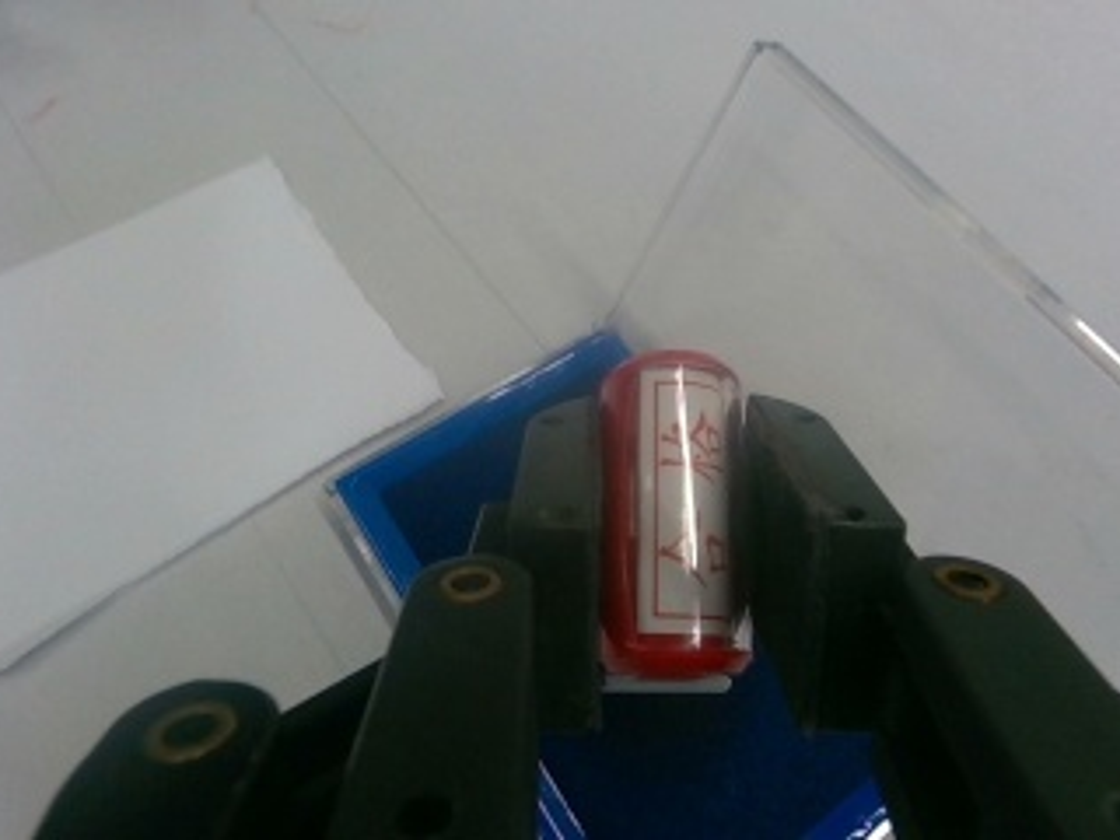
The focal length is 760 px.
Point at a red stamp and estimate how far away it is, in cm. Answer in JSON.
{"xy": [670, 509], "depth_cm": 9.1}
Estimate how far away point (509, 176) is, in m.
0.25
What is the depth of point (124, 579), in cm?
18.6
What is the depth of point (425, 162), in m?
0.25
